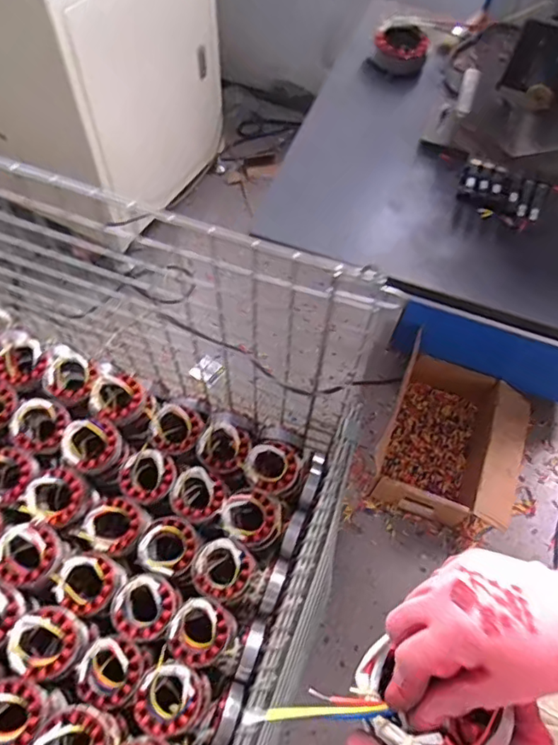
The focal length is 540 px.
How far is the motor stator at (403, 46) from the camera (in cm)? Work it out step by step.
Edges: (368, 57), (427, 57)
Real size ≈ 8.8 cm
Size in the image = 427 - 368 = 59 px
Distance = focal length × real size / size in the image = 540 × 8.8 / 59 = 80.5 cm
